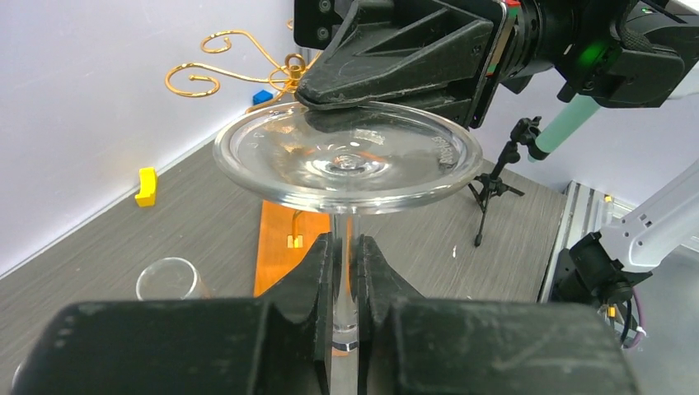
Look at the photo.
depth at the spot at pixel [532, 277]: 61.4 cm
the spot at pixel [440, 215] depth value: 69.1 cm
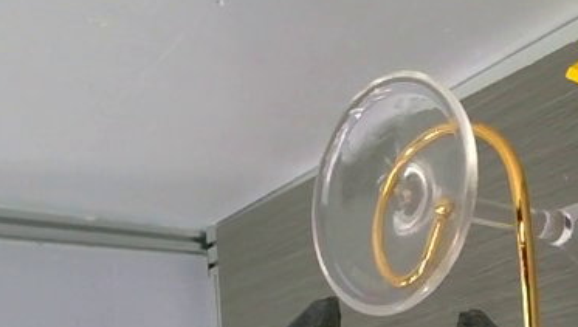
depth at the spot at pixel [53, 242]: 88.6 cm
the spot at pixel [549, 6] depth value: 52.7 cm
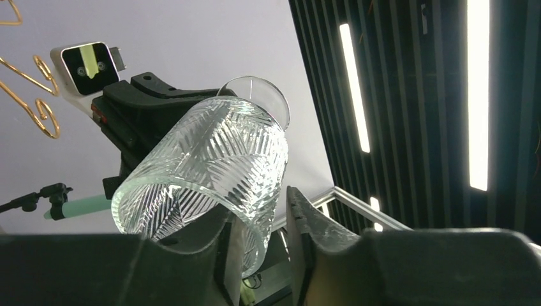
depth at the spot at pixel [18, 188]: 68.1 cm
the spot at pixel [189, 38] depth value: 75.8 cm
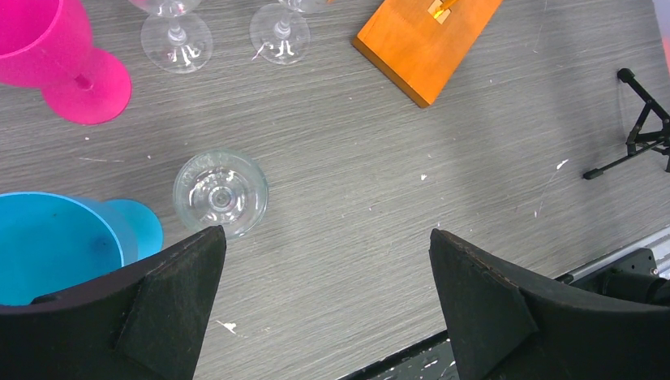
depth at the spot at pixel [40, 22]: 25.0 cm
the spot at pixel [393, 329] depth value: 41.2 cm
